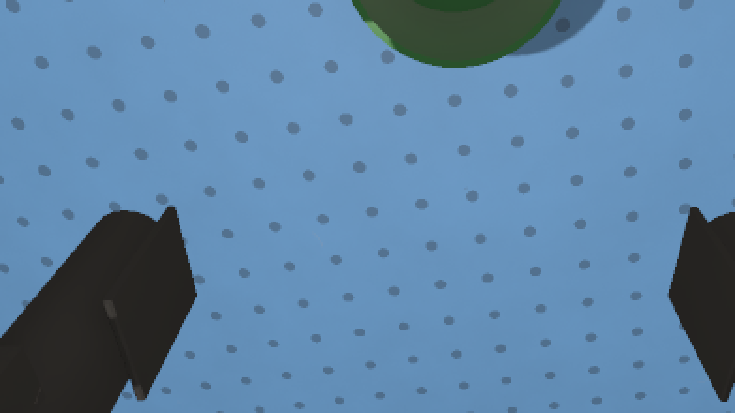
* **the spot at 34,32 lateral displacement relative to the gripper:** 22.3 cm left
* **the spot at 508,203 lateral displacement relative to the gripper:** 4.8 cm right
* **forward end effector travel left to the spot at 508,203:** 24.6 cm
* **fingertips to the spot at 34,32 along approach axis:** 25.5 cm
